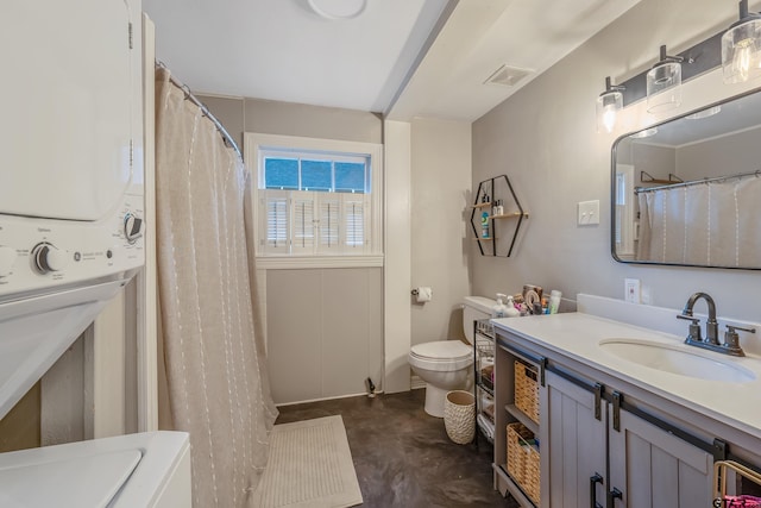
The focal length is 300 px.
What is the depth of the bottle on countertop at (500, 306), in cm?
176.6
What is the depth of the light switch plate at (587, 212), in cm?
157.8
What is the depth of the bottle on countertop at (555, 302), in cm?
165.7
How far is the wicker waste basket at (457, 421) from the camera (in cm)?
179.7
